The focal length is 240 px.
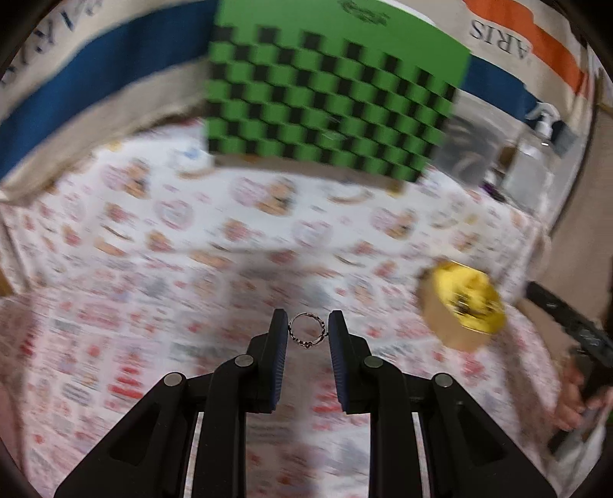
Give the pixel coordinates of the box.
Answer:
(460, 310)

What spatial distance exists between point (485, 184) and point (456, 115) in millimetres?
125

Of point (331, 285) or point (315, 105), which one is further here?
point (331, 285)

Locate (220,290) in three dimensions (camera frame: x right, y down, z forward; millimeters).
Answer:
(-86, 36, 227)

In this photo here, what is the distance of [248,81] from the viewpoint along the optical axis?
0.113 metres

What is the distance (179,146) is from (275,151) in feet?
0.275

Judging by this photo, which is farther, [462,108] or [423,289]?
[423,289]

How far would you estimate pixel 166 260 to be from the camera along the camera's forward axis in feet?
0.768

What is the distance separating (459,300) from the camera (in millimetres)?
257

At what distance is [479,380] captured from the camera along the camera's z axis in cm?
18.9

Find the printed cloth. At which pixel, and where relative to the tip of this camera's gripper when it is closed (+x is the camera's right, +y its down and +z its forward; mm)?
[238,238], offset (-64, -52, 88)

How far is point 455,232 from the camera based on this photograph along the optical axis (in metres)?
0.257

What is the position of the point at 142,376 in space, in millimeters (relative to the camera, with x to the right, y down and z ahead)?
(-134, 99, 140)

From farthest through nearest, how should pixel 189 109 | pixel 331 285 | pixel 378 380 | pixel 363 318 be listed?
pixel 331 285 > pixel 363 318 > pixel 189 109 > pixel 378 380

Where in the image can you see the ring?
(307, 330)

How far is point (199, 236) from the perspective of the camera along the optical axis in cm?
21.1

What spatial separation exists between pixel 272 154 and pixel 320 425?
206 millimetres

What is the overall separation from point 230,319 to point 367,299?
0.150 metres

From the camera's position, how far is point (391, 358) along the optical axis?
0.205 meters

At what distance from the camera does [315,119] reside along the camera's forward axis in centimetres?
13.6
